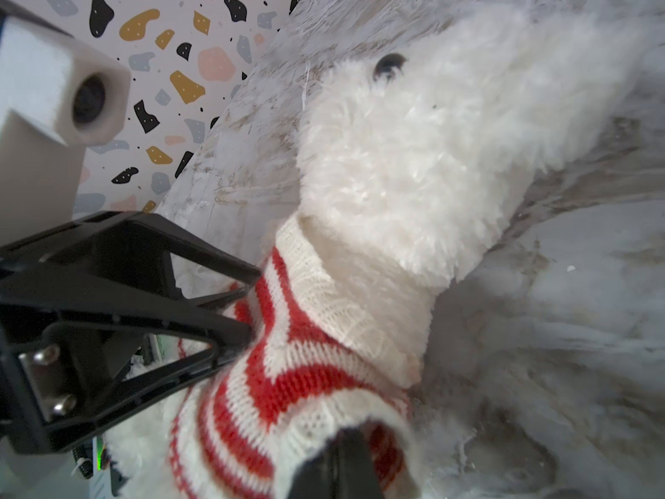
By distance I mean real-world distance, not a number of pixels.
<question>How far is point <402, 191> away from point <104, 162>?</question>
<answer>Straight line: 0.555 metres.</answer>
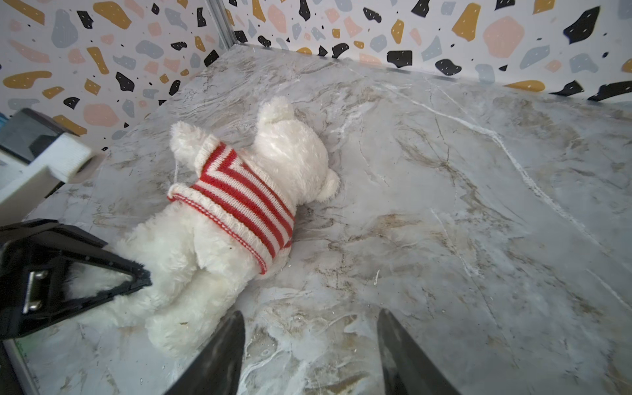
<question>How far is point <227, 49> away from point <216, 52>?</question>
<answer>Straight line: 0.037 metres.</answer>
